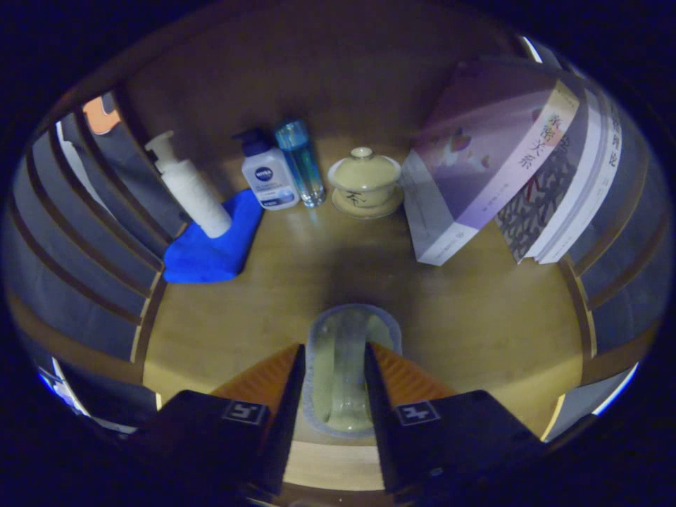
Along the optical axis, the blue cloth @ (211, 246) is offset behind the white pump bottle @ (188, 186) by 4 centimetres.
A string stretched from the lidded cup @ (365, 183) to the lotion bottle @ (267, 176) would measure 12 centimetres.
The lidded cup @ (365, 183) and the lotion bottle @ (267, 176) differ in depth, and the closer of them is the lidded cup.
Between the wooden desk @ (486, 317) and the blue cloth @ (211, 246), the distance is 32 centimetres.
The range from the camera to the blue tube @ (301, 162) is 24 centimetres.
Measured from the camera, the wooden desk @ (486, 317) is 16 centimetres away.
The estimated depth of the spot at (431, 406) from the camera is 6 centimetres.
